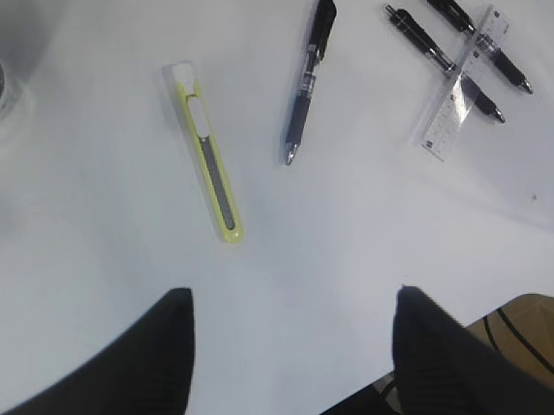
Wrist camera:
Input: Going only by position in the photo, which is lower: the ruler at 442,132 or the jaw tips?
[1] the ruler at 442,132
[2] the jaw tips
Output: 2
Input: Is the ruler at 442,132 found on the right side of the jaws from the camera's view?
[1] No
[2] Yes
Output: 2
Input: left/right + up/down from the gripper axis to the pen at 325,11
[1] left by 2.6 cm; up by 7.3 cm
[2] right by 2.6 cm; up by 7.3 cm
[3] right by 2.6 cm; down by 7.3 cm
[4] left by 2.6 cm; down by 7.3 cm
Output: 2
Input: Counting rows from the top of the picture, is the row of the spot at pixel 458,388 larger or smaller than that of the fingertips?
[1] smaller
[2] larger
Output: 2
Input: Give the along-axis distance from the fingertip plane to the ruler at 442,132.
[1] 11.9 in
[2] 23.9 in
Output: 1
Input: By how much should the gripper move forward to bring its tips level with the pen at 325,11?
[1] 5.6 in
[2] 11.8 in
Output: 2
